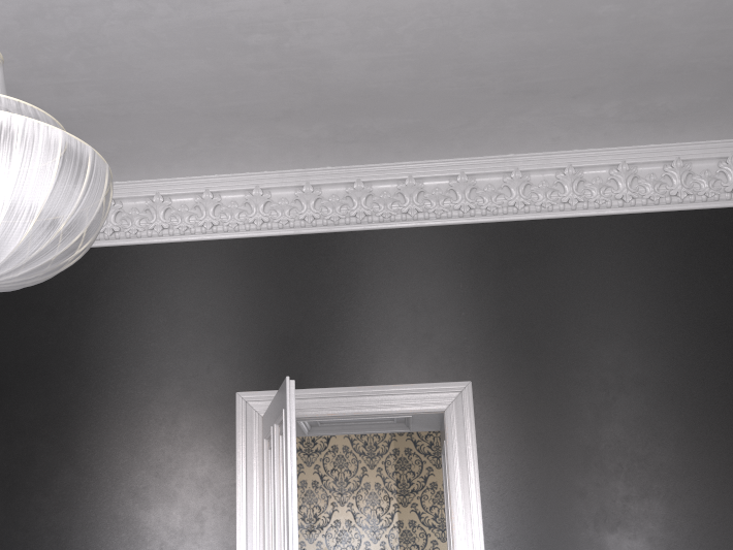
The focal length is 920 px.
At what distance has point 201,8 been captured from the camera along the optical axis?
413 cm

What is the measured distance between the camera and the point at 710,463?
5.18 m

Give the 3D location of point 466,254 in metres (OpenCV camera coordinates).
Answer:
(0.60, -0.12, 5.64)

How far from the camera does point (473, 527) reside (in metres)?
5.09

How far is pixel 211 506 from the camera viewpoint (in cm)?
521

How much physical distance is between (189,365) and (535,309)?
2104 mm

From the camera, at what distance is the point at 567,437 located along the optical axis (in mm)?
5256

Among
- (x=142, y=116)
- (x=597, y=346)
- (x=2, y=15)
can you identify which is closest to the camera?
(x=2, y=15)

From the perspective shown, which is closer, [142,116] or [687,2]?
[687,2]

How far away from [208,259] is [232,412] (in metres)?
0.99

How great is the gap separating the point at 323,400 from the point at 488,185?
5.47 feet

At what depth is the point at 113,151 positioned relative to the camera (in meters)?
5.37

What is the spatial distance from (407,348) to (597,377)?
1.10 metres

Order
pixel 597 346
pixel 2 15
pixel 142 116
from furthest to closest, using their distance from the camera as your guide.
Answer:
pixel 597 346 → pixel 142 116 → pixel 2 15

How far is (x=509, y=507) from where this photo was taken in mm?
5144

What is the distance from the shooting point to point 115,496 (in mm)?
5252

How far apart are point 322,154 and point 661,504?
2.79m

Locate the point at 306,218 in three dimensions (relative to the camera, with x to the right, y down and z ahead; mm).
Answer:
(-378, -352, 5700)

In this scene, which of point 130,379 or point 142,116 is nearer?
point 142,116

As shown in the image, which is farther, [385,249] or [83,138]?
[385,249]

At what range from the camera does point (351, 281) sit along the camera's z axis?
5620mm

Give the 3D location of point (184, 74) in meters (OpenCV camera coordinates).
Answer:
(-0.93, -1.01, 4.64)

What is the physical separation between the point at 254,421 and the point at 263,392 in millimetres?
179
